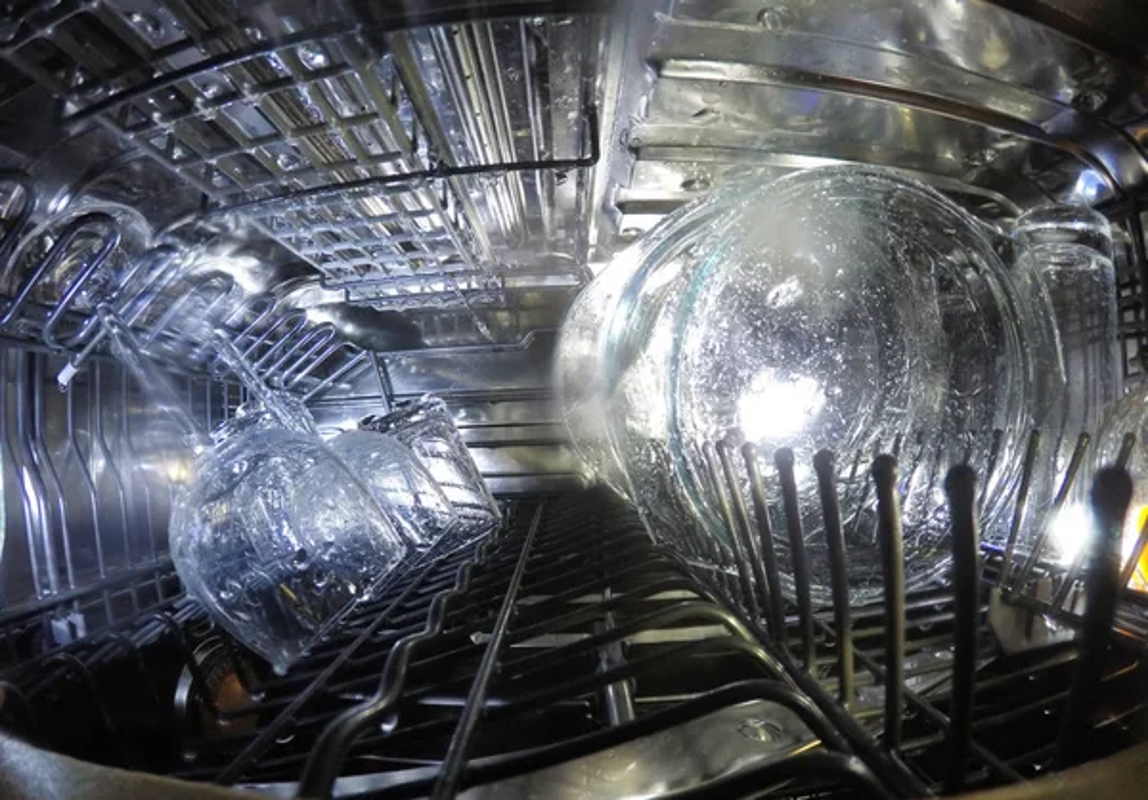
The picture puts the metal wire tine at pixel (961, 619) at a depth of 14 cm.
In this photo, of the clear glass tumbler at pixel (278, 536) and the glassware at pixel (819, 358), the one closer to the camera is the clear glass tumbler.
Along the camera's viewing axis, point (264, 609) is 26 cm out.
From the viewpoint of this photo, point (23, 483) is 33 cm away.
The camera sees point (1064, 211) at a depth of 36 cm.
